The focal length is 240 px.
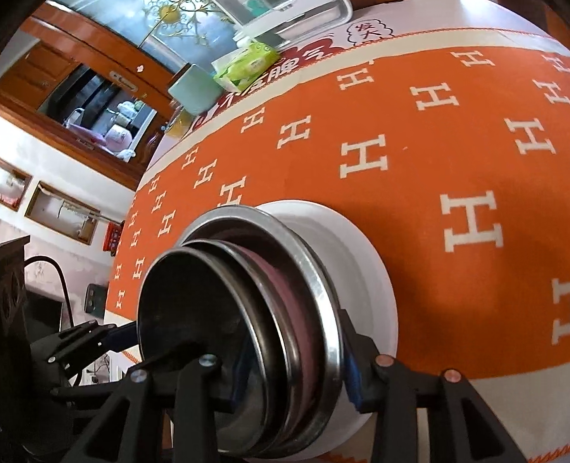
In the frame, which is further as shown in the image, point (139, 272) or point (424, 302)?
point (139, 272)

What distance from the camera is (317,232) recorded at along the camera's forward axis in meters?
0.180

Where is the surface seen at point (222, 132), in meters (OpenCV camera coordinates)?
(-0.117, -0.187, 0.407)

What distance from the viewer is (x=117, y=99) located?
1.586m

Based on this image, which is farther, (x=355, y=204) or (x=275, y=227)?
(x=355, y=204)

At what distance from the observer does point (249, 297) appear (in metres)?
0.088

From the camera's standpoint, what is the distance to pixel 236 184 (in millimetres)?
302

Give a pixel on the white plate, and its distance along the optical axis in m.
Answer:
(370, 266), 0.144 m

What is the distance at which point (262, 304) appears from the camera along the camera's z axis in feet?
0.290

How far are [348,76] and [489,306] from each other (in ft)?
1.028

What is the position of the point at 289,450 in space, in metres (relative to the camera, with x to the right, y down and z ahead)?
(0.001, 0.103, 0.077)

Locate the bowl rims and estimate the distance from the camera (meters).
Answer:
(324,335), 0.089 meters

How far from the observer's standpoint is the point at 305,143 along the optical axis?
256mm

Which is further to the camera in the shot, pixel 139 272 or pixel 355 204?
pixel 139 272

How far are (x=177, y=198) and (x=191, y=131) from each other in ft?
0.806

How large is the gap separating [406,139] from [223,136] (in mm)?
319

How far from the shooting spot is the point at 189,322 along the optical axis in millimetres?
144

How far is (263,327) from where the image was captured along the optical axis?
0.274ft
